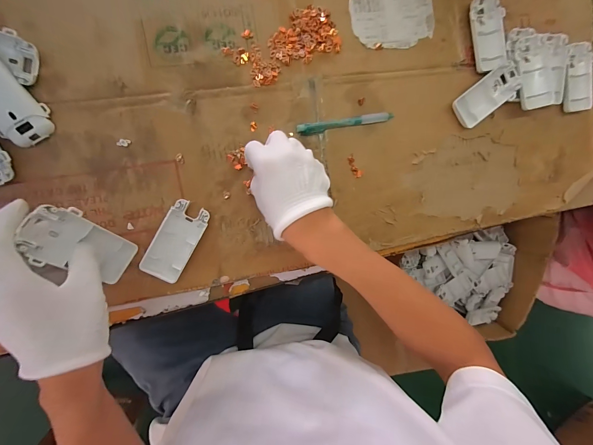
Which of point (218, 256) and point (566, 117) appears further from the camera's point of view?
point (566, 117)

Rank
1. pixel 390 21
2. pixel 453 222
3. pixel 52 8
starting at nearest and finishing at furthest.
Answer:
pixel 52 8 < pixel 390 21 < pixel 453 222

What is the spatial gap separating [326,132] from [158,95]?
205 millimetres

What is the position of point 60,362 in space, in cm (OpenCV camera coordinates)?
(-18.2, 10.8, 21.6)

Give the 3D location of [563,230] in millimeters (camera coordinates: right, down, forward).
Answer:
(633, 20, 666)

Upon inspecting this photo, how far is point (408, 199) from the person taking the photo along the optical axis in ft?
1.293

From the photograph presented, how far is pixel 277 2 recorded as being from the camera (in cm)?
33.8

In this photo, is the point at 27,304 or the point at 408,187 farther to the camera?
the point at 408,187

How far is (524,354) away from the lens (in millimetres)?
1326

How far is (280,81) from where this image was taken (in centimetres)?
34.5

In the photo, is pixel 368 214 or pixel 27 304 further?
pixel 368 214

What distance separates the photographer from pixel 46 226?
9.54 inches

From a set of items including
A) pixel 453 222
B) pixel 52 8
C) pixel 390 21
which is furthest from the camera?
pixel 453 222

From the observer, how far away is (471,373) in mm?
283

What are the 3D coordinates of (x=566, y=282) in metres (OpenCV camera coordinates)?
(0.634, 0.141, 0.660)

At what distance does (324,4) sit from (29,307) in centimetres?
43.1

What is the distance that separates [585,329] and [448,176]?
1630 mm

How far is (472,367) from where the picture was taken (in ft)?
0.939

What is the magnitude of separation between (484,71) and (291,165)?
32.5 centimetres

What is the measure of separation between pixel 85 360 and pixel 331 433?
0.754ft

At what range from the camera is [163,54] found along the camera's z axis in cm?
31.8

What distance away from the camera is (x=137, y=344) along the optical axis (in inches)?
17.40

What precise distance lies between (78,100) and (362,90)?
33.3 centimetres
